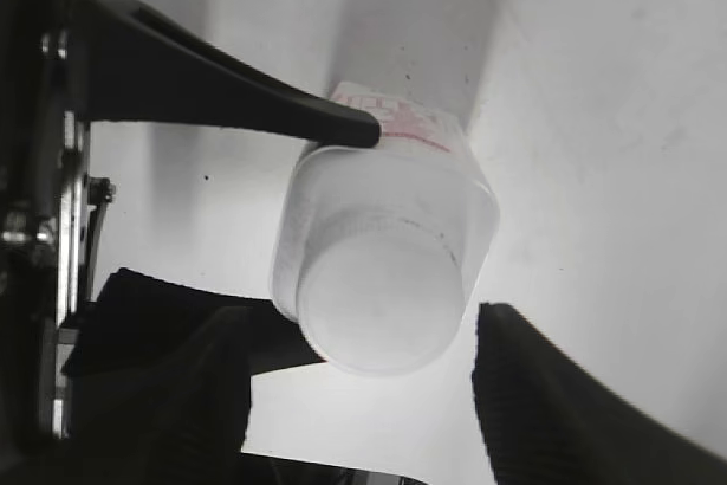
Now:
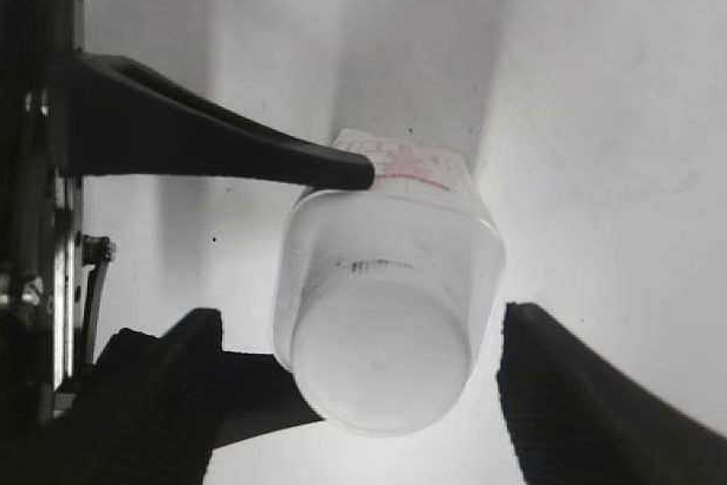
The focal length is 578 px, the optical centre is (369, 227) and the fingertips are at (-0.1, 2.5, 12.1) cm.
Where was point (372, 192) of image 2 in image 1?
[377, 150]
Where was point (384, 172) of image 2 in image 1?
[387, 130]
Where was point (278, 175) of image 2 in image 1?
[288, 130]
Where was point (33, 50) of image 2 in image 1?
out of view
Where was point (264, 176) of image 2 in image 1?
[274, 130]
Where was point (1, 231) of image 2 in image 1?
[13, 170]
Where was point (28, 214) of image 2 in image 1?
[44, 156]
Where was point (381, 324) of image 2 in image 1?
[383, 279]
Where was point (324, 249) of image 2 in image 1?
[329, 203]
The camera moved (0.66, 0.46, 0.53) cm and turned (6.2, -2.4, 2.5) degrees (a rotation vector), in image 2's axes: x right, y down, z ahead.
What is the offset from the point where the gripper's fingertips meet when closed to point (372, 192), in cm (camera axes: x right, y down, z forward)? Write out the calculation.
Same point in image 1: (377, 150)
Lens distortion: small
With the camera's turn undone = (377, 150) rotated by (-6.2, 2.4, -2.5) degrees = (399, 212)
Parallax in x = 399 − 372 = 27 px
Pixels from centre = 399 − 369 = 30 px
Depth = (focal length × move right − pixels from centre × move ahead) / parallax = (578 × 0.66 − 30 × 0.53) / 27 = (381.48 − 15.9) / 27 = 365.58 / 27 = 13.5 cm
Right of the camera = (x − centre x) × depth / focal length = (372 − 369) × 13.5 / 578 = 0.1 cm
Down from the camera = (y − centre y) × depth / focal length = (192 − 227) × 13.5 / 578 = -0.8 cm
Offset = (right, down, depth) − fingertips = (0.1, -0.8, 13.5) − (-0.1, 2.5, 12.1) = (0.2, -3.3, 1.4) cm
Between the fingers? no
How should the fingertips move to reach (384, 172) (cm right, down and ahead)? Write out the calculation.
Same point in image 1: (387, 130)
Lens distortion: small
With the camera's turn undone = (387, 130) rotated by (-6.2, 2.4, -2.5) degrees = (408, 192)
Parallax in x = 408 − 384 = 24 px
Pixels from centre = 408 − 369 = 39 px
Depth = (focal length × move right − pixels from centre × move ahead) / parallax = (578 × 0.66 − 39 × 0.53) / 24 = (381.48 − 20.67) / 24 = 360.81 / 24 = 15.0 cm
Right of the camera = (x − centre x) × depth / focal length = (384 − 369) × 15.0 / 578 = 0.4 cm
Down from the camera = (y − centre y) × depth / focal length = (172 − 227) × 15.0 / 578 = -1.4 cm
Offset = (right, down, depth) − fingertips = (0.4, -1.4, 15.0) − (-0.1, 2.5, 12.1) = (0.5, -3.9, 2.9) cm
Between the fingers? no
